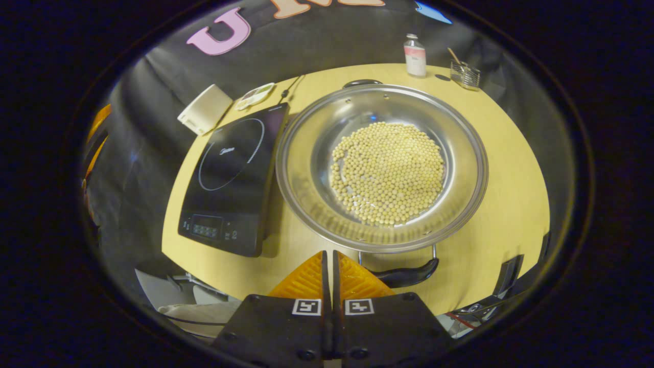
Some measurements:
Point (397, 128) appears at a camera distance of 25.5 centimeters.
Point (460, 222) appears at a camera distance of 12.7 centimeters.
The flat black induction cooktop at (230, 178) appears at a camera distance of 24.6 centimeters.
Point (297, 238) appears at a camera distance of 22.8 centimeters.
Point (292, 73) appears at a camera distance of 49.4 centimeters.
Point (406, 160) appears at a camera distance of 22.9 centimeters.
